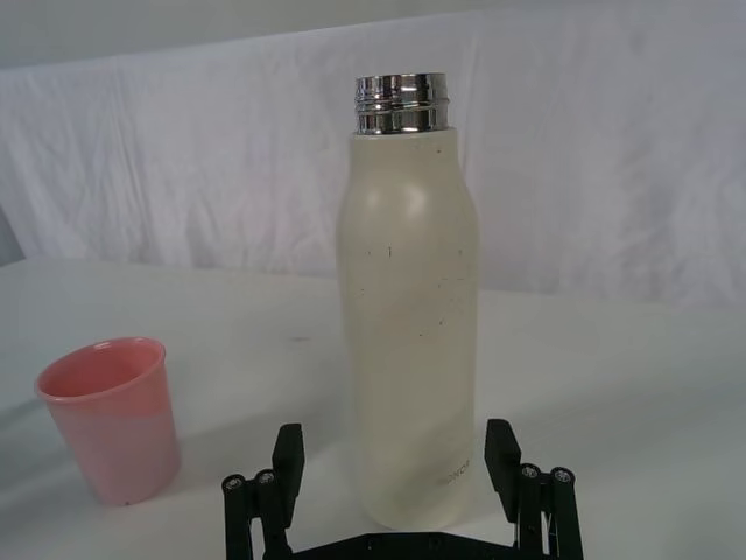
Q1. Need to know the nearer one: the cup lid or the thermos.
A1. The thermos

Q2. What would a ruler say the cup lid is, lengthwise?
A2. 3.9 inches

